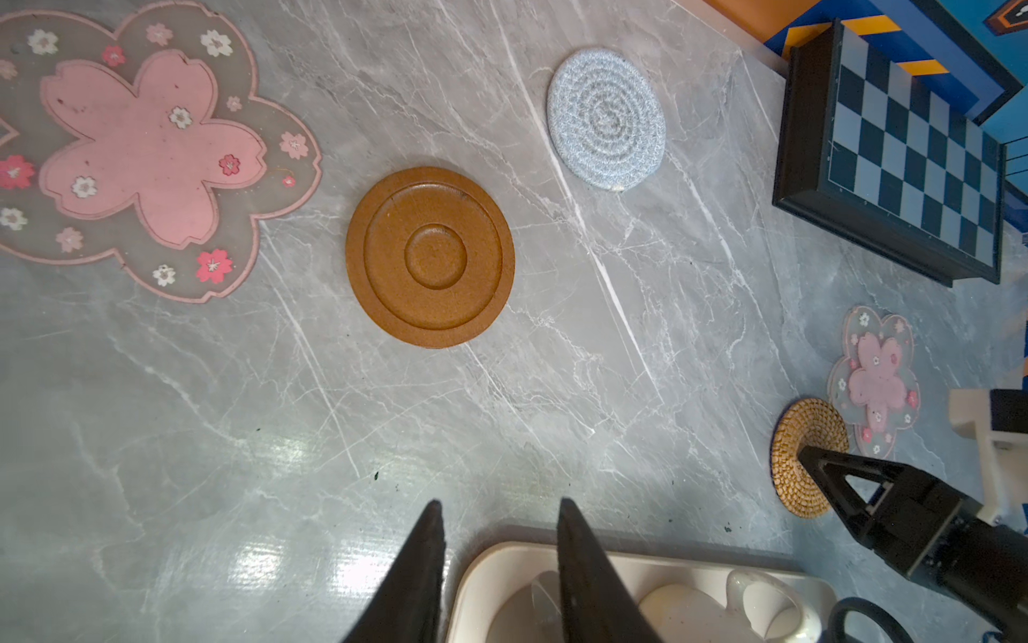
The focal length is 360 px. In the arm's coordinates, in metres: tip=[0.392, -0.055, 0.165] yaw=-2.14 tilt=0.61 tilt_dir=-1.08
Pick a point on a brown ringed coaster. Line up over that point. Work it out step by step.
Brown ringed coaster: at (430, 244)
Spot straight below the gripper: (422, 412)
Offset right in the picture ~ 0.004 m
Offset up in the picture ~ 0.103 m
Picture right, in the arm's axes = (cos(yaw), sin(yaw)) = (cos(-2.14), sin(-2.14)) = (-0.539, -0.842)
Picture up, in the arm's axes = (-sin(yaw), cos(yaw)) = (0.842, -0.539)
Move = offset right * picture right + offset up * picture up = 0.004 * (-0.539, -0.842) + 0.103 * (0.842, -0.539) = (0.085, -0.059) m
New position = tip + move = (0.392, -0.055) + (0.085, -0.059) = (0.477, -0.114) m
Length of the move = sqrt(0.085**2 + (-0.059)**2) = 0.103 m
Already lined up (within 0.02 m)? 0.103 >= 0.02, so no
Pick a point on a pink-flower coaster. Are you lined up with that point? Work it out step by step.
Pink-flower coaster: at (148, 155)
Spot straight below the gripper: (422, 412)
Offset right in the picture ~ -0.147 m
Offset up in the picture ~ 0.139 m
Picture right, in the arm's axes = (cos(yaw), sin(yaw)) = (cos(-2.14), sin(-2.14)) = (-0.539, -0.842)
Picture up, in the arm's axes = (-sin(yaw), cos(yaw)) = (0.842, -0.539)
Move = offset right * picture right + offset up * picture up = -0.147 * (-0.539, -0.842) + 0.139 * (0.842, -0.539) = (0.196, 0.049) m
New position = tip + move = (0.392, -0.055) + (0.196, 0.049) = (0.588, -0.006) m
Length of the move = sqrt(0.196**2 + 0.049**2) = 0.202 m
Lined up (within 0.02 m)? 0.202 >= 0.02, so no
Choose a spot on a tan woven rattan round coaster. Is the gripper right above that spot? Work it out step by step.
Tan woven rattan round coaster: at (811, 425)
Spot straight below the gripper: (422, 412)
Offset right in the picture ~ 0.379 m
Offset up in the picture ~ -0.036 m
Picture right, in the arm's axes = (cos(yaw), sin(yaw)) = (cos(-2.14), sin(-2.14)) = (-0.539, -0.842)
Picture up, in the arm's axes = (-sin(yaw), cos(yaw)) = (0.842, -0.539)
Move = offset right * picture right + offset up * picture up = 0.379 * (-0.539, -0.842) + (-0.036) * (0.842, -0.539) = (-0.235, -0.300) m
New position = tip + move = (0.392, -0.055) + (-0.235, -0.300) = (0.157, -0.355) m
Length of the move = sqrt((-0.235)**2 + (-0.300)**2) = 0.381 m
Lined up (within 0.02 m)? 0.381 >= 0.02, so no
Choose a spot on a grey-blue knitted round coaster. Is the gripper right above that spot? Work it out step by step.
Grey-blue knitted round coaster: at (605, 114)
Spot straight below the gripper: (422, 412)
Offset right in the picture ~ 0.138 m
Offset up in the picture ~ 0.208 m
Picture right, in the arm's axes = (cos(yaw), sin(yaw)) = (cos(-2.14), sin(-2.14)) = (-0.539, -0.842)
Picture up, in the arm's axes = (-sin(yaw), cos(yaw)) = (0.842, -0.539)
Move = offset right * picture right + offset up * picture up = 0.138 * (-0.539, -0.842) + 0.208 * (0.842, -0.539) = (0.101, -0.228) m
New position = tip + move = (0.392, -0.055) + (0.101, -0.228) = (0.493, -0.283) m
Length of the move = sqrt(0.101**2 + (-0.228)**2) = 0.249 m
Lined up (within 0.02 m)? 0.249 >= 0.02, so no
